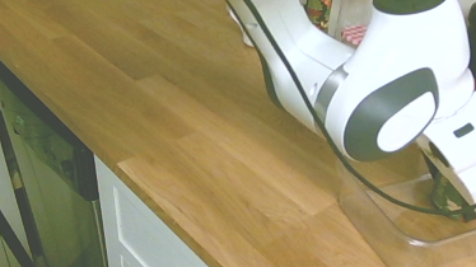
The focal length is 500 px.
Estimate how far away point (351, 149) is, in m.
0.47
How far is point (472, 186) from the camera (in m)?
0.52
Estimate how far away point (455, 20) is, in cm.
45.0
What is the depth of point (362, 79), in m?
0.45
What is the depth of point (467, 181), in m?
0.52
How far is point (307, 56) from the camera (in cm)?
51.2
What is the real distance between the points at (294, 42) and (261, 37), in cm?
4.2
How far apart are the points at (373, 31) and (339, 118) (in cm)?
8.6
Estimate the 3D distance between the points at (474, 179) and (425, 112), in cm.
10.9
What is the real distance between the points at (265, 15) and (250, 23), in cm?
1.6
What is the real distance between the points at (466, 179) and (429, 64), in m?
0.14
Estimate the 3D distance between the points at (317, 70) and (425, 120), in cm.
11.4
